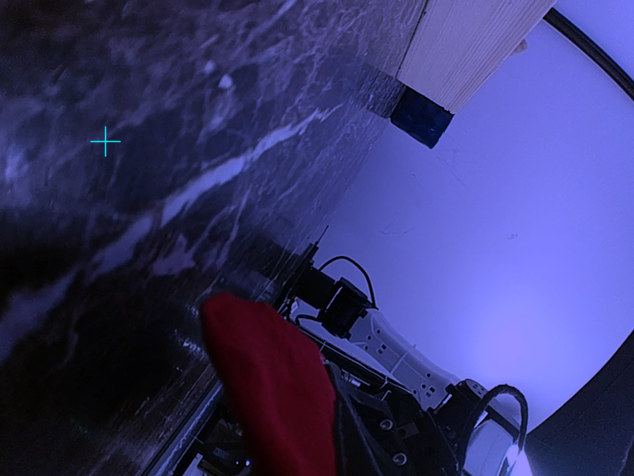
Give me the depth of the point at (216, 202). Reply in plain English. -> The distance from the camera to the point at (216, 202) is 2.5 inches.
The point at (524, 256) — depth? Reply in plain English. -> From the lens, the point at (524, 256) is about 28.0 inches away.
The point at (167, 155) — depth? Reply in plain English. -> The estimated depth of the point at (167, 155) from the camera is 1.5 inches.
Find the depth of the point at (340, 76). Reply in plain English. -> The camera is separated from the point at (340, 76) by 3.6 inches.
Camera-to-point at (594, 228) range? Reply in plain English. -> From the viewpoint of this photo, the point at (594, 228) is 25.3 inches away.
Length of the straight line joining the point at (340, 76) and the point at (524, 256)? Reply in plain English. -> The distance separating the point at (340, 76) and the point at (524, 256) is roughly 31.8 inches.
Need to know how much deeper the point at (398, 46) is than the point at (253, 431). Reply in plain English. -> In this image, the point at (398, 46) is behind the point at (253, 431) by roughly 3.2 inches.
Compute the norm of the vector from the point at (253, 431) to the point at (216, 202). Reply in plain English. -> The distance of the point at (253, 431) from the point at (216, 202) is about 2.2 inches.
